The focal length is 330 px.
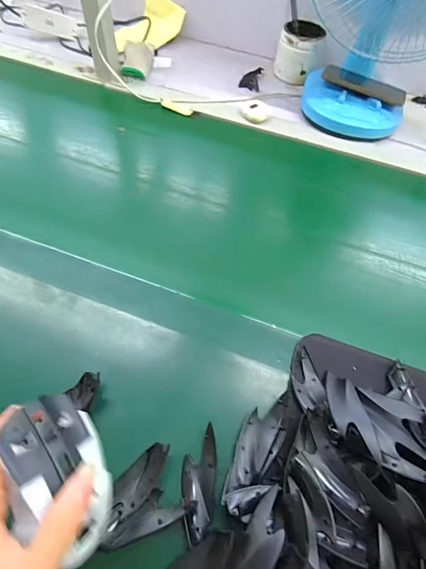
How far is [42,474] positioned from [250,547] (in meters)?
0.200

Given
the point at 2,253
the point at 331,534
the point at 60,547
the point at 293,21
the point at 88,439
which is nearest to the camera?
the point at 60,547

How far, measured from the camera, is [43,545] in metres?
0.187

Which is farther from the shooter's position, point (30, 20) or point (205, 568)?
point (30, 20)

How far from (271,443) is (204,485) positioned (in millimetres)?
79

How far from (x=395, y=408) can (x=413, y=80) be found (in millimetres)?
856

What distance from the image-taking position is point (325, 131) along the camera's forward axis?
0.643m

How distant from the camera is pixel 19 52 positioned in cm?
75.1

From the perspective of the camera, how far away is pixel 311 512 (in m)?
0.302

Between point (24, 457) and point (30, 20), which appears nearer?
point (24, 457)

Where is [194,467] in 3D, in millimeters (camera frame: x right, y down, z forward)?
(-18, 186, 334)

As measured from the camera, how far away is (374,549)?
28.7cm

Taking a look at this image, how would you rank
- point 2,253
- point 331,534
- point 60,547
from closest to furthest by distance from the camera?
point 60,547 → point 331,534 → point 2,253

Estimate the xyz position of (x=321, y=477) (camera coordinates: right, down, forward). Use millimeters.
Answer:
(105, 188, 320)

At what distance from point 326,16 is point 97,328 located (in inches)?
22.80

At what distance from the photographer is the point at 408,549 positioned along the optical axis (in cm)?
29.2

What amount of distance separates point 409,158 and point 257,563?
2.197 ft

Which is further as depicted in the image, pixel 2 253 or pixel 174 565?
pixel 2 253

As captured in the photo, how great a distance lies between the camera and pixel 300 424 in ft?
1.130

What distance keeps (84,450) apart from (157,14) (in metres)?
0.940

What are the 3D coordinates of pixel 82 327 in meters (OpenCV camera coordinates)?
(-0.162, 0.053, 0.407)

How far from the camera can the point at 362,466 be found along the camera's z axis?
1.049 ft

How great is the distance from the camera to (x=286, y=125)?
2.124 feet
